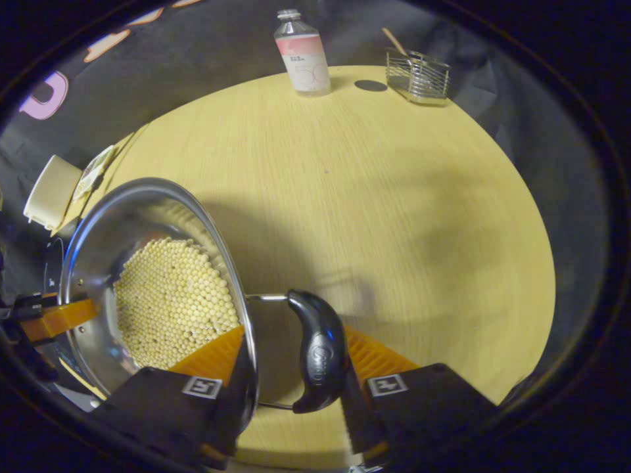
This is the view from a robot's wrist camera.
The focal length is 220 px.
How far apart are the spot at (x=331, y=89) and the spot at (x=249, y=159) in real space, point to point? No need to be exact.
221 mm
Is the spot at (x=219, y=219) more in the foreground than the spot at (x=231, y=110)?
yes
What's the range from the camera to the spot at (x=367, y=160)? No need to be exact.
212 mm
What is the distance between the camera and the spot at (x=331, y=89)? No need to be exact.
279 mm
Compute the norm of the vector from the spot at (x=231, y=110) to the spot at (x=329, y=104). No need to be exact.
170 mm
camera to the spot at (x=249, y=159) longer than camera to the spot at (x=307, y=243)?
yes
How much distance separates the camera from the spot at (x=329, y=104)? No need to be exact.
260 mm
